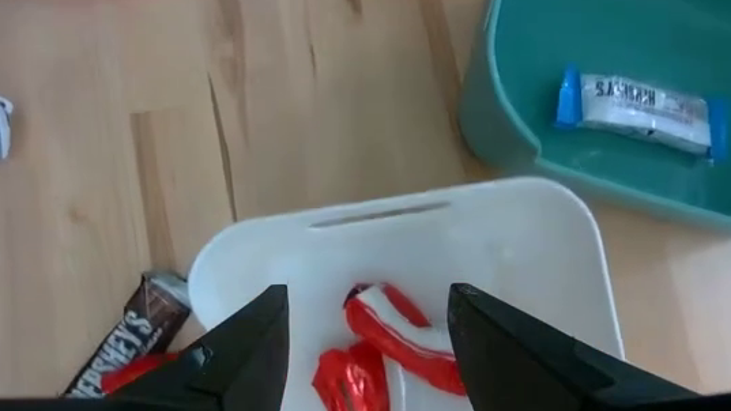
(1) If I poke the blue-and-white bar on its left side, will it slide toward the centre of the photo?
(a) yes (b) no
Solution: (b)
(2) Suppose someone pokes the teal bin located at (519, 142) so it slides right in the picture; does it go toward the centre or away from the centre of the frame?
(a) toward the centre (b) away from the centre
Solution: (b)
